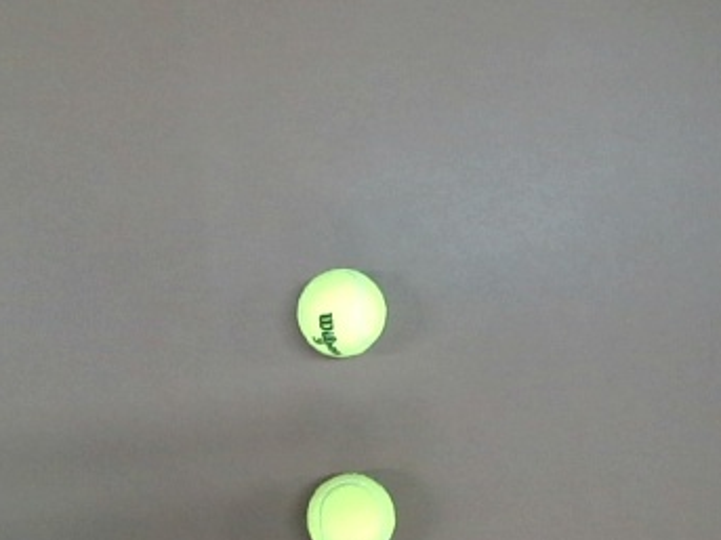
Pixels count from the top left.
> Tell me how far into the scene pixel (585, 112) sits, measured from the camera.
65.9 centimeters.
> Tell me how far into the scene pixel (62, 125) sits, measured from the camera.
66.2 centimeters.
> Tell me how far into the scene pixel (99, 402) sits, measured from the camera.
65.6 centimeters.
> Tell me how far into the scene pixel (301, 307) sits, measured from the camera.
61.6 centimeters.
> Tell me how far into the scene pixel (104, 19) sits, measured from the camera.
66.4 centimeters.
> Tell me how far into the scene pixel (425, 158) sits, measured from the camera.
66.0 centimeters.
